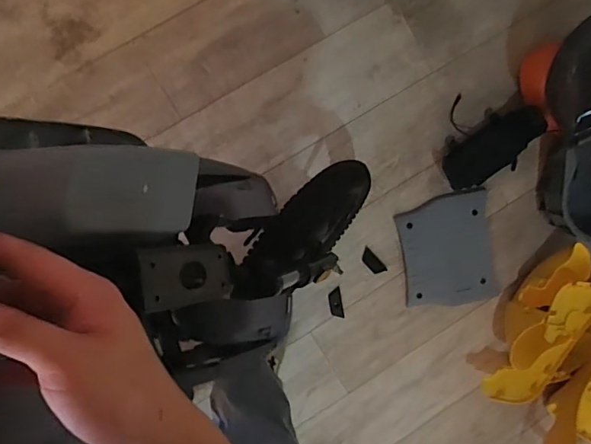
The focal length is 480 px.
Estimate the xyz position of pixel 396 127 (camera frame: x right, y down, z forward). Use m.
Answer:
(0.247, -0.231, 1.160)

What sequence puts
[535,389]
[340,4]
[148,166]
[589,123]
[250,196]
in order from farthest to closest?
[535,389]
[340,4]
[589,123]
[250,196]
[148,166]

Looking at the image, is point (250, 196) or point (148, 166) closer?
point (148, 166)

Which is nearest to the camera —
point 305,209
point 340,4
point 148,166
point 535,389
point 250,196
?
point 148,166

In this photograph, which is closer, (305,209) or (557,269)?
(305,209)

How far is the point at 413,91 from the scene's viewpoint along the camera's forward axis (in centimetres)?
114.8

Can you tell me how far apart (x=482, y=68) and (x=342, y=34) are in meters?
0.347

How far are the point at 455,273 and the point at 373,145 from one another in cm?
40.8

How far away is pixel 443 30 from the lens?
44.04 inches

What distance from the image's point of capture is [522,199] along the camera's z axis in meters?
1.205

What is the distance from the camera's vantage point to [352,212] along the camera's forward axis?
3.572 ft

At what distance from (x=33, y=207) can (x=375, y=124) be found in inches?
36.25

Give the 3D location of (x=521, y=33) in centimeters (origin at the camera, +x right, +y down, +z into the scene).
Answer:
(54.8, -45.8, 113.2)

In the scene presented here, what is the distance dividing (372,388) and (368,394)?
2.2cm

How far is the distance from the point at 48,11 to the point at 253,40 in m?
0.429

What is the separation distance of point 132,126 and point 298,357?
689mm

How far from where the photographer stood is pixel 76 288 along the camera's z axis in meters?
0.267

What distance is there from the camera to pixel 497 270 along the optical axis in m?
1.278

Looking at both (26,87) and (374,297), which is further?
(374,297)

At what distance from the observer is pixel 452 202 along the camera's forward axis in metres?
1.199

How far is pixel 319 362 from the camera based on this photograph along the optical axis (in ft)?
4.129

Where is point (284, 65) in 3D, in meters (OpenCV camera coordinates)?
(-0.025, -0.361, 1.108)

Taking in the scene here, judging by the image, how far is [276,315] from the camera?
65.0 cm
